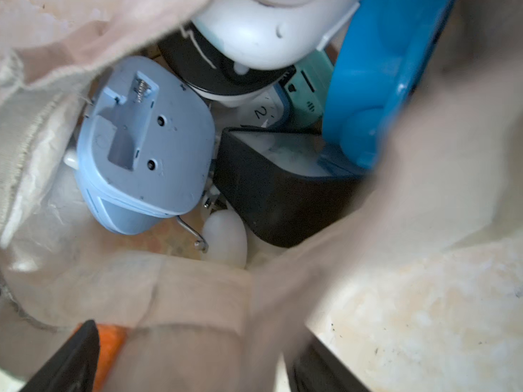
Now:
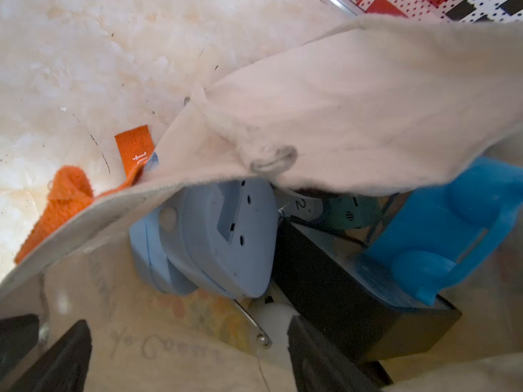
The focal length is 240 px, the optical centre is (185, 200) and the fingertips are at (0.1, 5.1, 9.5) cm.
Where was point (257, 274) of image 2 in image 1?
[181, 193]
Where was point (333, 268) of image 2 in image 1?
[262, 163]
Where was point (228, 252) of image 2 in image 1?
[129, 178]
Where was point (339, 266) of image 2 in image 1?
[265, 158]
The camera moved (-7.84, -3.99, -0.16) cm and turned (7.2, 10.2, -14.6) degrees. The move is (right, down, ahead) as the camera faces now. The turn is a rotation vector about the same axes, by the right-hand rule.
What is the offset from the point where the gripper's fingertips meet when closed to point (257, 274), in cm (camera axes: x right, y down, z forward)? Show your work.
Match in image 1: (181, 193)
Lens distortion: small
With the camera's turn undone = (181, 193) rotated by (-7.2, -10.2, 14.6) degrees = (136, 217)
Shift in x = 136 − 257 = -121 px
Pixels from centre = 136 − 185 = -49 px
Depth = (focal length × move right − pixels from centre × move ahead) ÷ shift = (240 × (-7.84) − (-49) × (-0.16)) ÷ (-121) = (-1881.6 − 7.84) ÷ (-121) = -1889.44 ÷ (-121) = 15.6 cm
Right of the camera ≈ 4.7 cm
Down from the camera ≈ 4.5 cm
Offset = (right, down, depth) − fingertips = (4.7, 4.5, 15.6) − (0.1, 5.1, 9.5) = (4.6, -0.6, 6.1) cm
If I closed now, would that point be between the fingertips? no
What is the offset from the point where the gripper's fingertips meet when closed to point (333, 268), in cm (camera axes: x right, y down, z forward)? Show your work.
Match in image 1: (262, 163)
Lens distortion: small
With the camera's turn undone = (262, 163) rotated by (-7.2, -10.2, 14.6) degrees = (220, 208)
Shift in x = 220 − 333 = -113 px
Pixels from centre = 220 − 185 = 35 px
Depth = (focal length × move right − pixels from centre × move ahead) ÷ shift = (240 × (-7.84) − 35 × (-0.16)) ÷ (-113) = (-1881.6 − (-5.6)) ÷ (-113) = -1876 ÷ (-113) = 16.6 cm
Right of the camera ≈ 10.3 cm
Down from the camera ≈ 4.4 cm
Offset = (right, down, depth) − fingertips = (10.3, 4.4, 16.6) − (0.1, 5.1, 9.5) = (10.2, -0.7, 7.1) cm
If I closed now, would that point be between the fingertips? no
